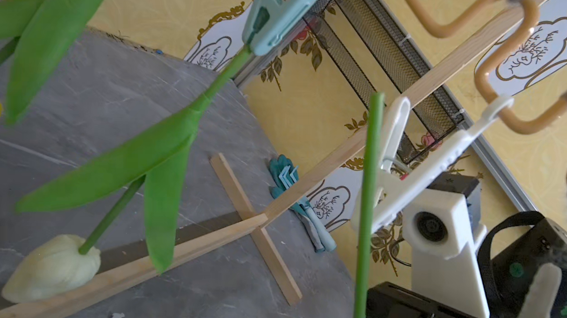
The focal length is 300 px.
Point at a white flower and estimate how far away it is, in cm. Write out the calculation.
Pixel: (51, 269)
Opposite edges: (35, 248), (62, 293)
Span in pixels = sqrt((62 - 35)^2 + (293 - 248)^2) = 52 px
True span ≈ 3.0 cm
Depth = focal length * true span / span in pixels = 300 * 3.0 / 52 = 17.3 cm
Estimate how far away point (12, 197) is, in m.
0.277
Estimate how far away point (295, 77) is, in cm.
82.7
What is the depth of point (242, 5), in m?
0.680
